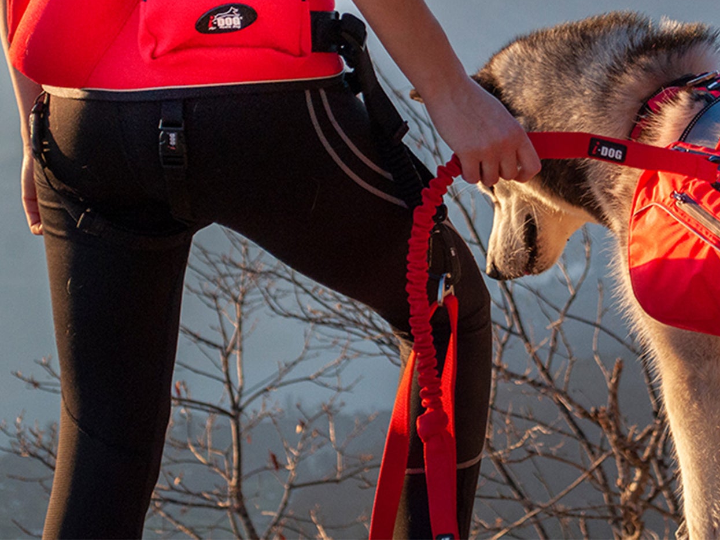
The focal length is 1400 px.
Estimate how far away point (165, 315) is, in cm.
162.3
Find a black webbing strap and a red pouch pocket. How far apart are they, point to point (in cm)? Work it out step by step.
Black webbing strap: pixel (381, 113), depth ≈ 156.5 cm
Red pouch pocket: pixel (222, 14), depth ≈ 145.4 cm
Offset in the image plane ≈ 19.2 cm
Depth offset = 156.5 - 145.4 = 11.1 cm
Distance = √(offset in the image plane² + depth offset²) = √(19.2² + 11.1²) = 22.2 cm
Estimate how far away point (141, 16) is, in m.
1.47
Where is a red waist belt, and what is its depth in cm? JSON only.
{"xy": [165, 27], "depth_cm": 145.2}
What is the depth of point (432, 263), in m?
1.61
